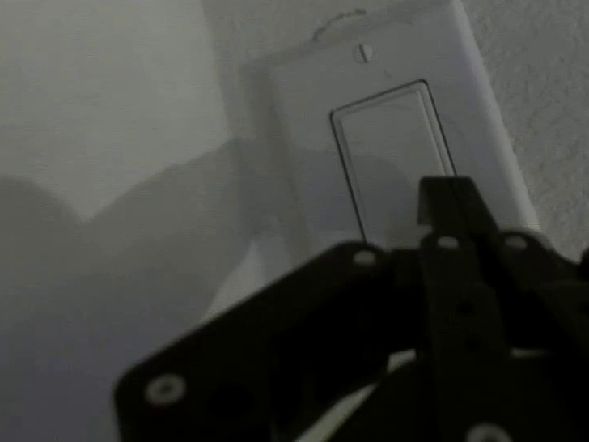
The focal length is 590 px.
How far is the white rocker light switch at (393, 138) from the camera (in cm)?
19.4
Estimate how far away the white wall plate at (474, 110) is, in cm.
19.3
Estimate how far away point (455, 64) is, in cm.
19.0
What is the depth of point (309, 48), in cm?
20.7
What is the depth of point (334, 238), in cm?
19.6
